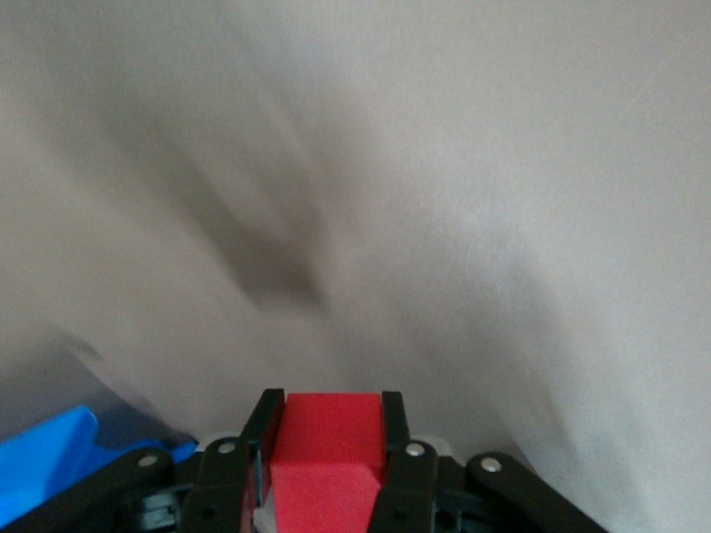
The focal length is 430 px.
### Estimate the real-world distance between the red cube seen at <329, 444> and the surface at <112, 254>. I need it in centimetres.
16.0

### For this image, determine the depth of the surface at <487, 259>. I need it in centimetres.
22.5

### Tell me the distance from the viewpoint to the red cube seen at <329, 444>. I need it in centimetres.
13.1

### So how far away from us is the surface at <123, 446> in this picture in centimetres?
26.8

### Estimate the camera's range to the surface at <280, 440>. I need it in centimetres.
13.2

